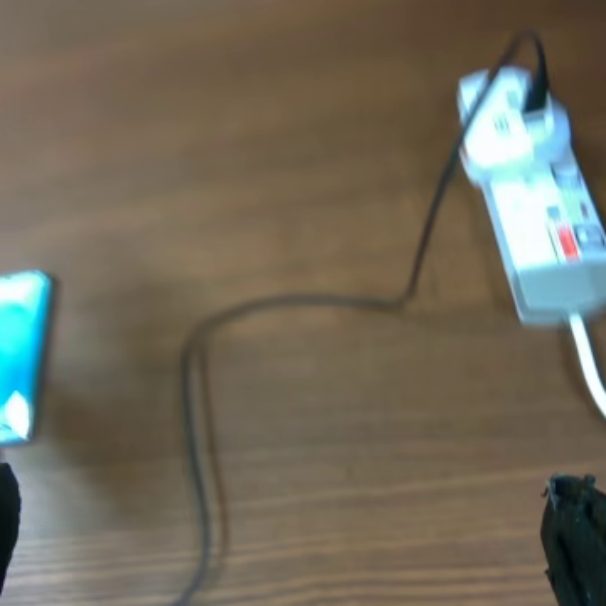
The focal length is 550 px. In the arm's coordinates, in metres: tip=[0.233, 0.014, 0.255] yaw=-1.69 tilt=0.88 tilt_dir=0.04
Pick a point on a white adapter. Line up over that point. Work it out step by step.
White adapter: at (517, 157)
Spot straight below the gripper: (364, 541)
Gap right in the picture ≈ 0.118 m
Gap up in the picture ≈ 0.238 m
Picture right, in the arm's axes = (cos(yaw), sin(yaw)) = (cos(-1.69), sin(-1.69)) = (-0.119, -0.993)
Picture up, in the arm's axes = (-sin(yaw), cos(yaw)) = (0.993, -0.119)
Move = gap right × picture right + gap up × picture up = 0.118 × (-0.119, -0.993) + 0.238 × (0.993, -0.119) = (0.222, -0.145) m
Goal = tip + move = (0.233, 0.014) + (0.222, -0.145) = (0.455, -0.131) m
Length of the move = √(0.222² + (-0.145)²) = 0.265 m
Lined up before the move (within 0.02 m)? 0.265 ≥ 0.02, so no
